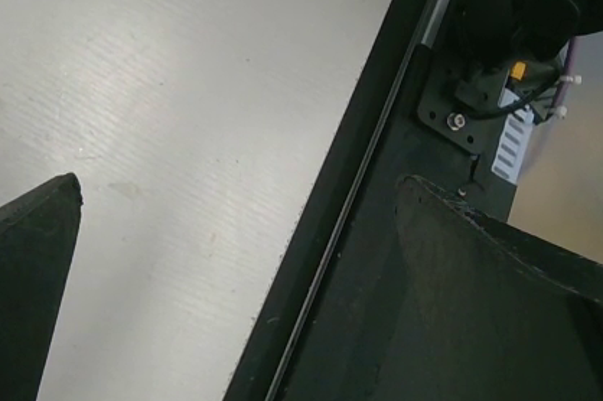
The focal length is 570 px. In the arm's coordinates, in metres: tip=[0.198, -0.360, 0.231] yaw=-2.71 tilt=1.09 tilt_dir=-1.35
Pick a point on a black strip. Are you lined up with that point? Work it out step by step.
Black strip: at (247, 394)
Spot straight below the gripper: (109, 205)
Error right in the picture ≈ 0.093 m
Error up in the picture ≈ -0.120 m
Picture right, in the arm's axes = (cos(yaw), sin(yaw)) = (cos(-2.71), sin(-2.71)) = (-0.908, -0.418)
Picture up, in the arm's axes = (-sin(yaw), cos(yaw)) = (0.418, -0.908)
Move = error right × picture right + error up × picture up = 0.093 × (-0.908, -0.418) + (-0.120) × (0.418, -0.908) = (-0.135, 0.070) m
Target = tip + move = (0.198, -0.360) + (-0.135, 0.070) = (0.063, -0.290) m
Length of the move = √((-0.135)² + 0.070²) = 0.152 m
Lined up (within 0.02 m)? 0.152 ≥ 0.02, so no
